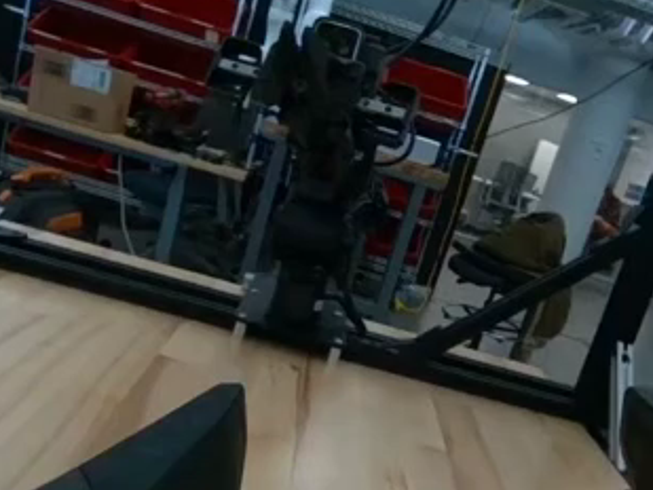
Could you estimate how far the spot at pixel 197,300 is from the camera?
Its depth is about 78.5 centimeters.
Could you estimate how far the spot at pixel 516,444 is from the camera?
Its depth is about 66.5 centimeters.
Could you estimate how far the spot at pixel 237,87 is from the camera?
Its depth is about 63.8 centimeters.
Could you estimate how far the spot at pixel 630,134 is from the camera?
Its depth is about 442.5 centimeters.
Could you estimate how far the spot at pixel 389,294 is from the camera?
Its depth is about 305.3 centimeters.
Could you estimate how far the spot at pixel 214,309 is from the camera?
Its depth is about 77.1 centimeters.
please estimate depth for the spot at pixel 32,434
I'd estimate 46.3 centimeters.
